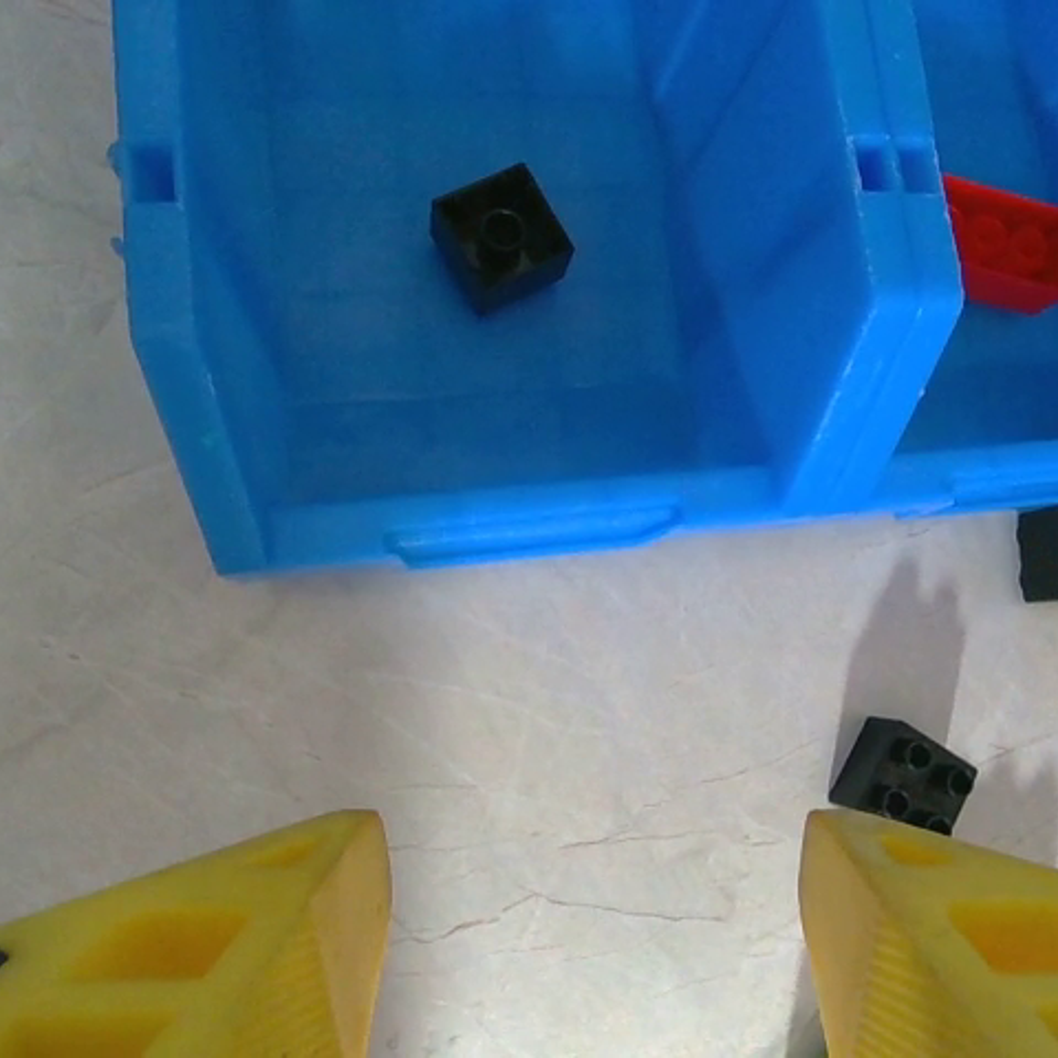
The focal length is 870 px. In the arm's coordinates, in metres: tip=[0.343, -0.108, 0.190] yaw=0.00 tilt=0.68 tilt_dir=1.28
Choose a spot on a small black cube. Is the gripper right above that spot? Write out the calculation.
Small black cube: at (503, 243)
Spot straight below the gripper: (461, 758)
Error right in the image: about 0.007 m
Error up in the image: about 0.149 m
Image right, in the arm's axes = (cos(yaw), sin(yaw)) = (cos(0.00), sin(0.00)) = (1.000, 0.000)
Image up, in the arm's axes = (-sin(yaw), cos(yaw)) = (0.000, 1.000)
Move = error right * image right + error up * image up = 0.007 * (1.000, 0.000) + 0.149 * (0.000, 1.000) = (0.007, 0.149) m
Target = tip + move = (0.343, -0.108) + (0.007, 0.149) = (0.350, 0.041) m
Distance to move = sqrt(0.007^2 + 0.149^2) = 0.149 m
Lined up (within 0.02 m)? 0.149 >= 0.02, so no
